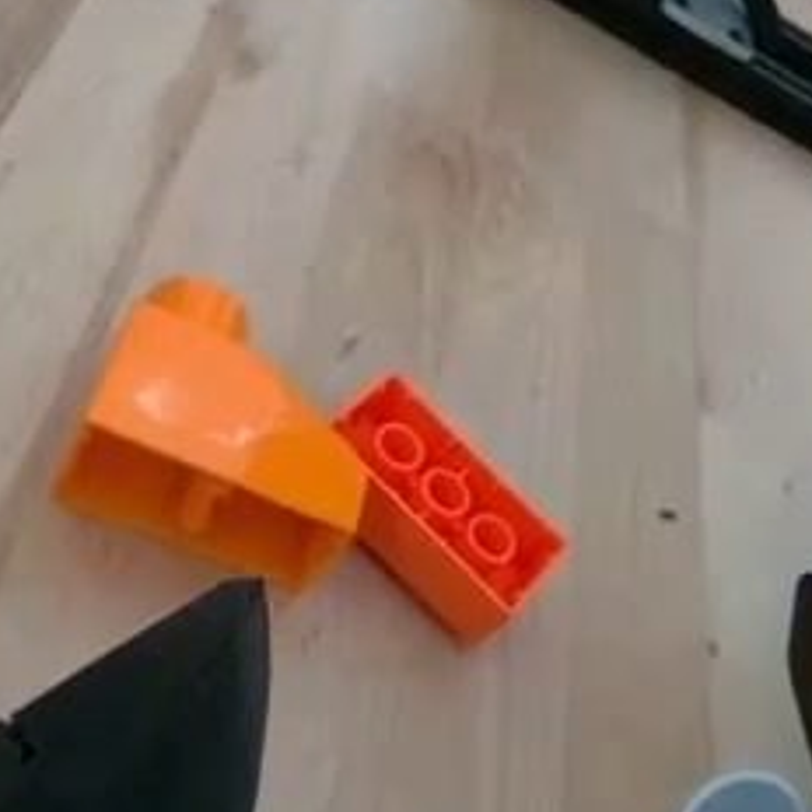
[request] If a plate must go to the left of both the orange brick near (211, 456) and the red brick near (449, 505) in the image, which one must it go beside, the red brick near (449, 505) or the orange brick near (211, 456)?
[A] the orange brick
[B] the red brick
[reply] A
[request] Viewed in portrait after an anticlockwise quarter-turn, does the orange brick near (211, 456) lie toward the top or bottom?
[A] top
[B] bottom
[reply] B
